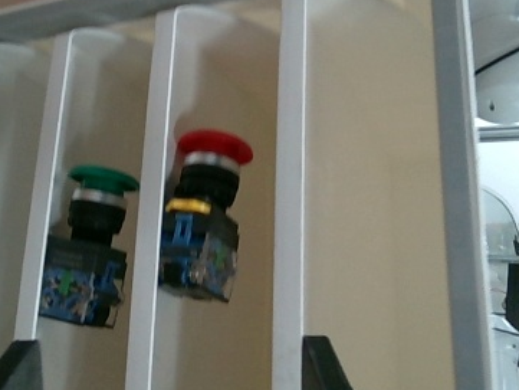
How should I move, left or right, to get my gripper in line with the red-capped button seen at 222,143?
Right
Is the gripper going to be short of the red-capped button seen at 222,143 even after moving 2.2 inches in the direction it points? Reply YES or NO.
YES
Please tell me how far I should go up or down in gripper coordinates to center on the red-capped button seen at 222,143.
2.2 inches up
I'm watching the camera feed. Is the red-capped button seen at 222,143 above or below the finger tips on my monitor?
Above
